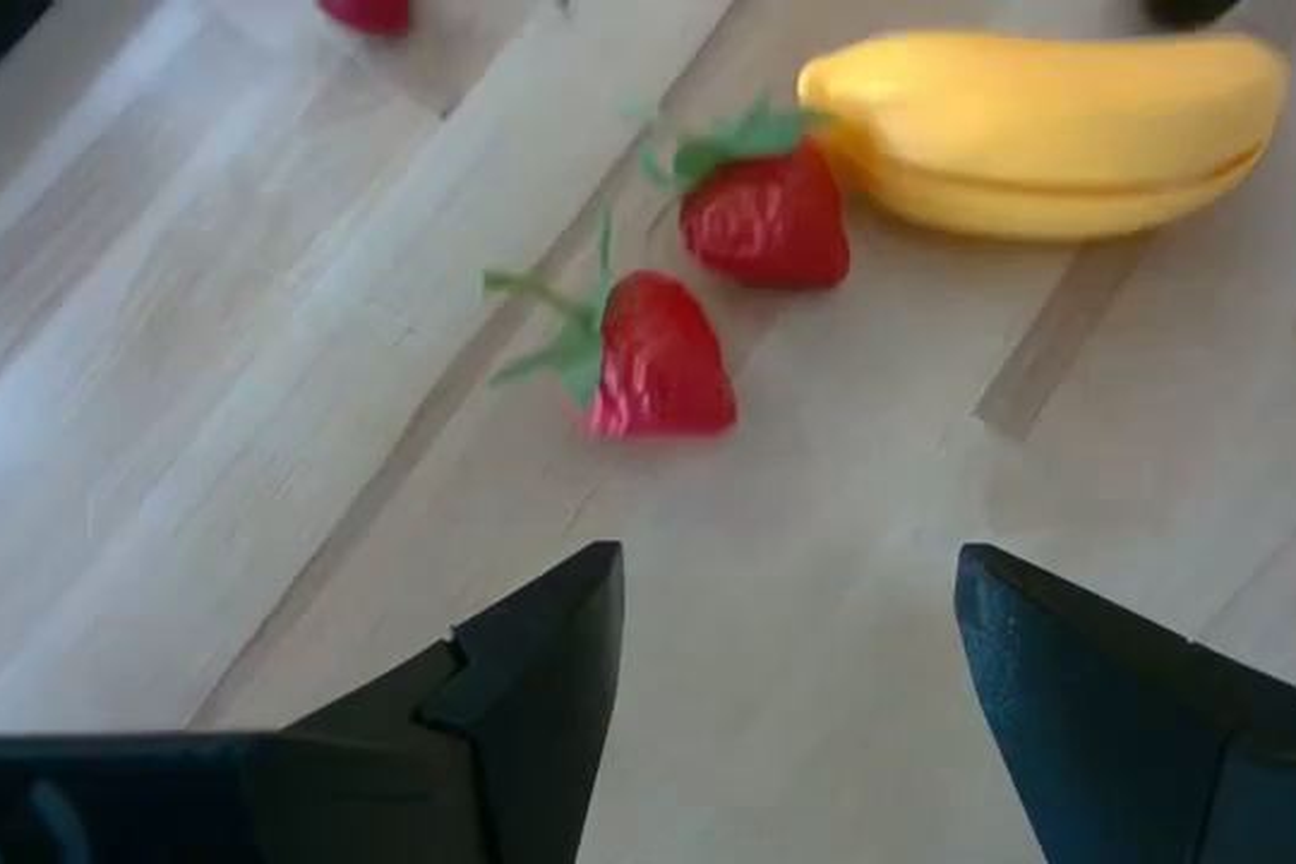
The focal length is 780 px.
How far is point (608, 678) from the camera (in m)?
0.095
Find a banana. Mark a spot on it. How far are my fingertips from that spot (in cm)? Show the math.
Where the fingertips would meet: pixel (793, 575), depth: about 11.0 cm
Banana: pixel (1028, 140), depth: about 13.8 cm
Forward = object depth - fingertip depth = 13.8 - 11.0 = 2.8 cm
Right of the fingertips: about 4.5 cm
Down from the fingertips: about -7.2 cm
Straight-line distance = sqrt(forward^2 + right^2 + down^2) = sqrt(2.8^2 + 4.5^2 + (-7.2)^2) = 8.9 cm
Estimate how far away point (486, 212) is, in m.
0.170
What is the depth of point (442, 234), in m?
0.170
